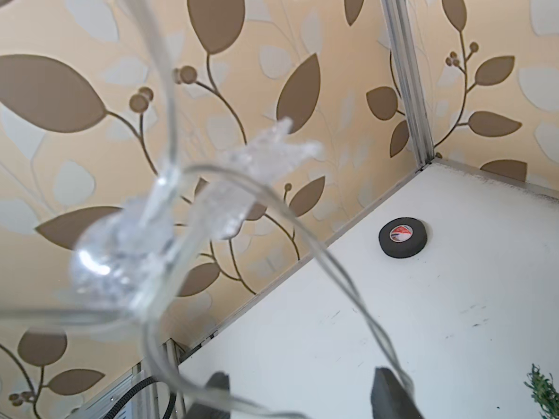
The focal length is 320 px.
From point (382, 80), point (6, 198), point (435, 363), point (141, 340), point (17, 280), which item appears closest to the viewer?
point (435, 363)

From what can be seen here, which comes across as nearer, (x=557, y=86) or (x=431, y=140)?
(x=557, y=86)

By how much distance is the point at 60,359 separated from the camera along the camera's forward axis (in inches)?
24.84

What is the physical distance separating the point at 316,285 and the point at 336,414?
22.9 cm

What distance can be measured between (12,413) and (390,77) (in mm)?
998

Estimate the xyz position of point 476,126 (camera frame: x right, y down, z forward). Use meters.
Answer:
(0.404, -0.158, 0.629)

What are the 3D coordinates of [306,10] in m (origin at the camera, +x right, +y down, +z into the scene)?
(0.053, -0.347, 0.591)

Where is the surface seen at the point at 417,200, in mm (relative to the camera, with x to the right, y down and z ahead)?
(299, -17, 668)

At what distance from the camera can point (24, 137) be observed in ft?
1.602

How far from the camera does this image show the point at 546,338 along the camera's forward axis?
381 millimetres

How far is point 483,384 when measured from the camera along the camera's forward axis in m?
0.377

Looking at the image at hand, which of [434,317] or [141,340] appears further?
[141,340]

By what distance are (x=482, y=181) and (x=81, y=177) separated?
2.433 feet

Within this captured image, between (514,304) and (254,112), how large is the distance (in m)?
0.515

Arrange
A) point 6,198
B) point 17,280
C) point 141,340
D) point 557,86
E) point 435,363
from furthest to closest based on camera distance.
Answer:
point 141,340 → point 17,280 → point 6,198 → point 557,86 → point 435,363

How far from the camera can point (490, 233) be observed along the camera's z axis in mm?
528

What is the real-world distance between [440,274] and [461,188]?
21.8cm

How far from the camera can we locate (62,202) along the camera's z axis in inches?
21.18

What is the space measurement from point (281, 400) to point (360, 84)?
0.593 metres

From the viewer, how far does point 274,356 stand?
1.805 feet

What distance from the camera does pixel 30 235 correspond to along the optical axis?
53.6cm

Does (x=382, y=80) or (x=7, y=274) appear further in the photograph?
(x=382, y=80)

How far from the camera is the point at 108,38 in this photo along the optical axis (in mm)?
489
